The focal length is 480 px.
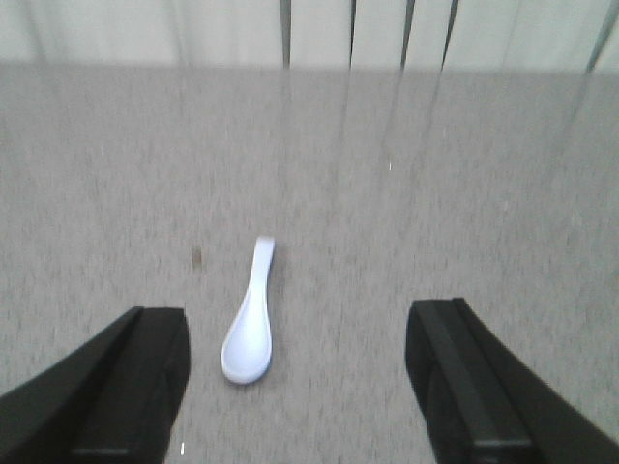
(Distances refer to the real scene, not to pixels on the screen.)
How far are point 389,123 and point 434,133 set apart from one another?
0.059 m

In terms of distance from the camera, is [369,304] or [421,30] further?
[421,30]

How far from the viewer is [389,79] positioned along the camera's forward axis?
0.706 m

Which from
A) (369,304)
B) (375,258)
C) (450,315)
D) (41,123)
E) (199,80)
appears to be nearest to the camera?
(450,315)

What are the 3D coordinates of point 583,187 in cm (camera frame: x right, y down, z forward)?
(30.9, -2.6, 52.5)

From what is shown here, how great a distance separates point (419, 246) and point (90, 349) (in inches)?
15.51

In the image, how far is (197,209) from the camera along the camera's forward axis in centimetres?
48.6

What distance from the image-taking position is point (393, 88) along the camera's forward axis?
0.688 meters

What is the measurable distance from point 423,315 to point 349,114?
0.553 meters

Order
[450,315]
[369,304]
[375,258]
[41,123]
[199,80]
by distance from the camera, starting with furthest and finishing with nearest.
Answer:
[199,80], [41,123], [375,258], [369,304], [450,315]

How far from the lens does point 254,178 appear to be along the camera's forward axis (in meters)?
0.527

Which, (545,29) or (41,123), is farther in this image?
(545,29)

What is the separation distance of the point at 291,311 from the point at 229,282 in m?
0.062

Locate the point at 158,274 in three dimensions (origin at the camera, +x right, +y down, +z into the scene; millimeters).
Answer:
(-123, 56, 420)

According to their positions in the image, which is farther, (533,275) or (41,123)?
(41,123)

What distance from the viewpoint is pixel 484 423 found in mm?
74

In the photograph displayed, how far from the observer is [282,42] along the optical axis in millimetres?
723

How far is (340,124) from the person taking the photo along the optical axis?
61.6 cm

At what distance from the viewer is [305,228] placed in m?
0.468

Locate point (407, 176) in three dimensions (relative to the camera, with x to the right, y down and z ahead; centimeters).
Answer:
(12.1, -3.8, 53.5)

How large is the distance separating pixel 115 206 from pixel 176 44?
0.352 m

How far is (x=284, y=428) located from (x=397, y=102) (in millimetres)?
469

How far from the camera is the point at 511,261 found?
44.0 cm
